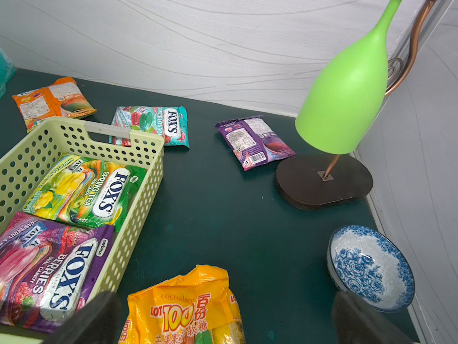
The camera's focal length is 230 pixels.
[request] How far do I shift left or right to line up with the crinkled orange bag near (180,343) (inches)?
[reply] Left: 1.8 in.
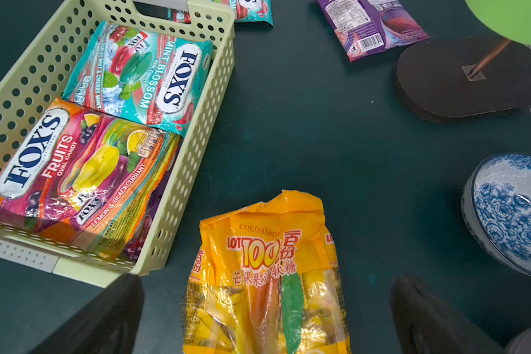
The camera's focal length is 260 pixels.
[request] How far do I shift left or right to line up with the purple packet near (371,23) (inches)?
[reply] Right: 6.7 in.
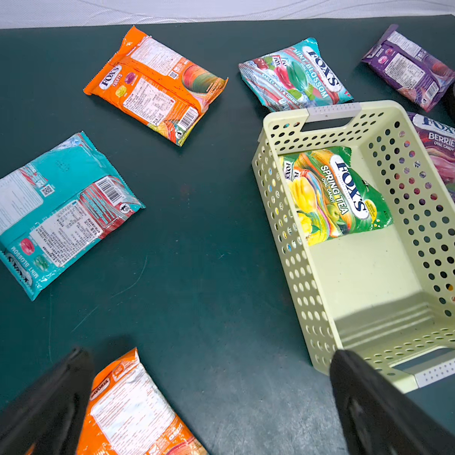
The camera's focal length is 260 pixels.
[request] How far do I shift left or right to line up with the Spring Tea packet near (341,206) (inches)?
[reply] Right: 6.9 in.
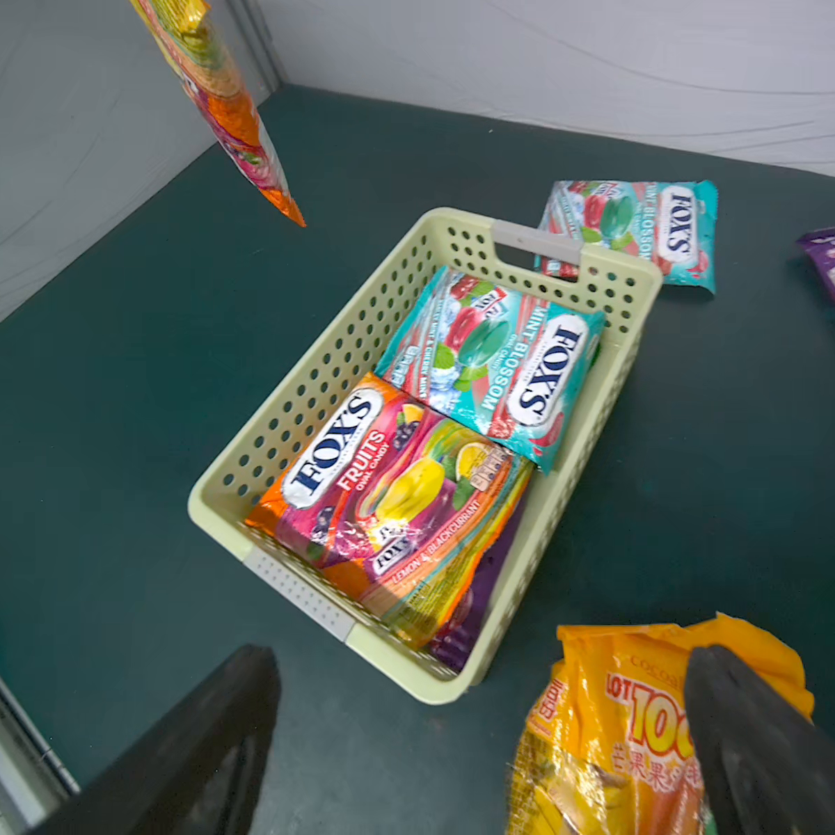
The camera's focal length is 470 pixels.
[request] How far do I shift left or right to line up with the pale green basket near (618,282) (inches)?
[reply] Right: 4.3 in.
